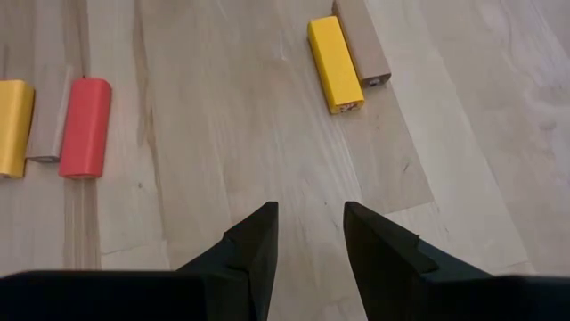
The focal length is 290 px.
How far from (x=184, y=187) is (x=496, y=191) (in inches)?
8.68

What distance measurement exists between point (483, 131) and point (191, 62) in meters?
0.231

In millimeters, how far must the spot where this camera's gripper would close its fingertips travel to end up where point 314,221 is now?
93

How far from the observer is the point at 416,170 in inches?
8.10

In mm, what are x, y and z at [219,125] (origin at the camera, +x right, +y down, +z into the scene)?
(-51, -28, 220)

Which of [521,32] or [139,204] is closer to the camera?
[139,204]

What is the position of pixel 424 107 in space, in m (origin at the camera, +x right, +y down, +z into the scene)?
(0.105, -0.042, 0.218)

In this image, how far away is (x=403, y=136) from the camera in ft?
0.697

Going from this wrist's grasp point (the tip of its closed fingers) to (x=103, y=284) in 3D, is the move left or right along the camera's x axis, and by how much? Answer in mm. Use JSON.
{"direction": "left", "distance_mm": 33}

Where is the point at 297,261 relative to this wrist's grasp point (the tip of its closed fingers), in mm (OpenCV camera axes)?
(-4, 48, 83)

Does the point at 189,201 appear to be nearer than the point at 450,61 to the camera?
Yes

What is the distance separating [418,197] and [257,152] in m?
0.118

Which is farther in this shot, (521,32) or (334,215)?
(521,32)

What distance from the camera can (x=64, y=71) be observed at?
0.723 feet

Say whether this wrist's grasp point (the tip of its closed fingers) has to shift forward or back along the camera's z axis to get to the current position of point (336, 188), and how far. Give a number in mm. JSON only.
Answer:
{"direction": "forward", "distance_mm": 95}

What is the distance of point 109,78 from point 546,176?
0.339 metres

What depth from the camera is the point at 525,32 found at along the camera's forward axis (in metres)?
0.231

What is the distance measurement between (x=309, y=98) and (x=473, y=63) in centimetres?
13.3

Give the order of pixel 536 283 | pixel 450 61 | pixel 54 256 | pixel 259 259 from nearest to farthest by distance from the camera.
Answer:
pixel 536 283, pixel 259 259, pixel 54 256, pixel 450 61

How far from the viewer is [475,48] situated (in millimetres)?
229

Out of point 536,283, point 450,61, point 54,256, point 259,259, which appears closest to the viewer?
point 536,283

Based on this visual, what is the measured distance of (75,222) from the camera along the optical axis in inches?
8.05

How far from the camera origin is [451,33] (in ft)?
0.767

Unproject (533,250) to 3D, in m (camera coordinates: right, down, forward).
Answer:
(0.163, 0.058, 0.189)

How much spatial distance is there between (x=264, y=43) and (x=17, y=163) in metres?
0.207

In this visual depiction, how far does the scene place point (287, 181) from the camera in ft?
0.679

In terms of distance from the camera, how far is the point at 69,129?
8.13 inches
